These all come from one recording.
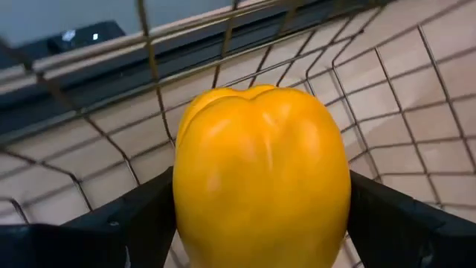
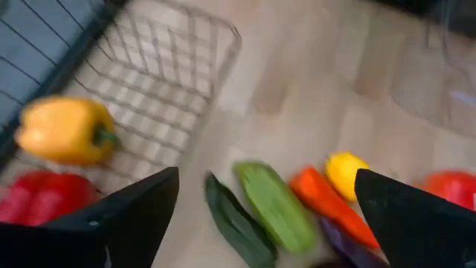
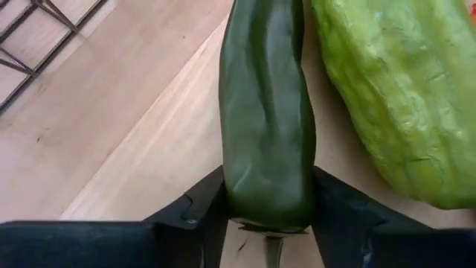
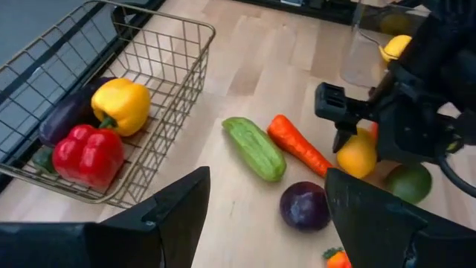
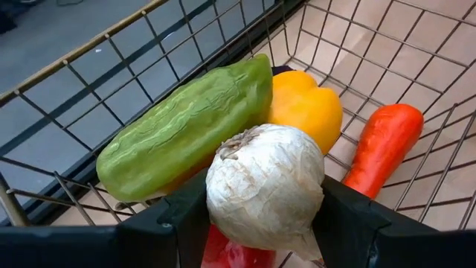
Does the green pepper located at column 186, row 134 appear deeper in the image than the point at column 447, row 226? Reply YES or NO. NO
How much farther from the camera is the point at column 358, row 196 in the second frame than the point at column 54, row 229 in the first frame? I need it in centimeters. 5.4 cm
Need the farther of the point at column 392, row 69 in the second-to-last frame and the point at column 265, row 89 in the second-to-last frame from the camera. the point at column 265, row 89 in the second-to-last frame
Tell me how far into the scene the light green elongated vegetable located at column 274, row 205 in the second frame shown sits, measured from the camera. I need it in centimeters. 27.6 cm
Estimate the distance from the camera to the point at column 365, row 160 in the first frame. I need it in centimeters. 20.1 cm
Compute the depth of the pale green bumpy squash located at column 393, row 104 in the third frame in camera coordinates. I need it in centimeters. 8.8 cm
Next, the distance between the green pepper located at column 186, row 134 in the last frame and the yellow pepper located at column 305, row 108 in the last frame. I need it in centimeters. 9.4 cm
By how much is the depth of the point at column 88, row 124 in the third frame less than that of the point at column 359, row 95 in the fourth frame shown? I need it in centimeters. 36.4 cm
